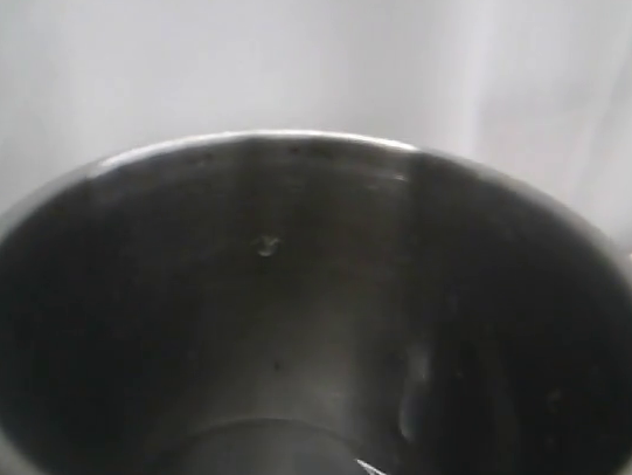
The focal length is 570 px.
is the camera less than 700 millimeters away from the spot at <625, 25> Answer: yes
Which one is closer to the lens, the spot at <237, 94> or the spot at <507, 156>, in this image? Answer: the spot at <237, 94>
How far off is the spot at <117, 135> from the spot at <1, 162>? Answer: 35 millimeters
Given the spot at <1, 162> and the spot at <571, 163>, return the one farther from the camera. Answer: the spot at <571, 163>
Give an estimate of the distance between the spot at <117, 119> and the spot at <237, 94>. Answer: 42 millimeters
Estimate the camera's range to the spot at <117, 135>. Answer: 192 millimeters
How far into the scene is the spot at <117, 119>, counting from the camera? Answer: 190 millimeters
